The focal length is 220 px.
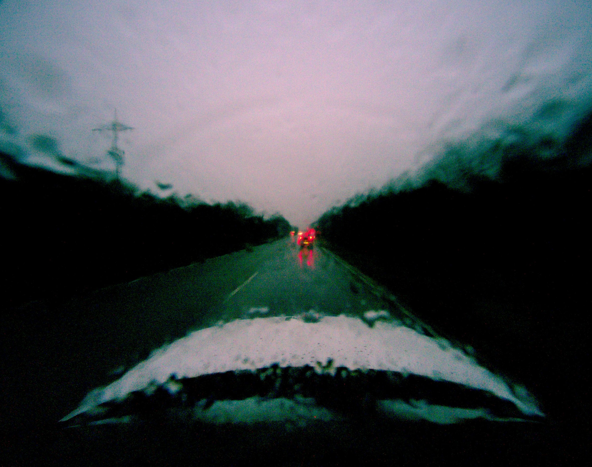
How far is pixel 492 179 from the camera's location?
9.47 metres

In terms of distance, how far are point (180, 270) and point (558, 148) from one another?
1339 cm

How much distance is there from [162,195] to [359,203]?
19761 mm

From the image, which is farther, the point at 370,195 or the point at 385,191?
the point at 370,195

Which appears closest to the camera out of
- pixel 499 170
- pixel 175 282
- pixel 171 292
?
pixel 171 292

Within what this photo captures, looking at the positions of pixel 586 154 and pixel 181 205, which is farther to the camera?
pixel 181 205

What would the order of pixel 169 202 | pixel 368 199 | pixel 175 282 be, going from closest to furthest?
pixel 175 282, pixel 169 202, pixel 368 199

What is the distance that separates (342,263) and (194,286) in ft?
22.9

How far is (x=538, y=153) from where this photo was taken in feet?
23.1

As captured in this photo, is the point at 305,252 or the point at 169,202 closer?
the point at 169,202

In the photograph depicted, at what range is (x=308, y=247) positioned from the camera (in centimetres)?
2437

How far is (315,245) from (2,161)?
824 inches

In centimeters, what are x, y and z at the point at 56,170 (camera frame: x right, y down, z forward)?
(-1262, -317, 1147)

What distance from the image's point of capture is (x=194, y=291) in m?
5.95

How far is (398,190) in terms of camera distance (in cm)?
2099

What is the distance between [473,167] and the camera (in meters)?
10.2

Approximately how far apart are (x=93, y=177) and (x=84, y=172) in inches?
19.2

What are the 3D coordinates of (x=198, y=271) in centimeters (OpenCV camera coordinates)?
(-420, 162, 916)

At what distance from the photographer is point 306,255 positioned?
2433 centimetres

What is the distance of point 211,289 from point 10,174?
877 cm

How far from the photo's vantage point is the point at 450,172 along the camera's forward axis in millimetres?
11871

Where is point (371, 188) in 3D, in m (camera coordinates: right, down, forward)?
(9.31, -5.66, 28.91)

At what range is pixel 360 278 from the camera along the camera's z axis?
7795 millimetres
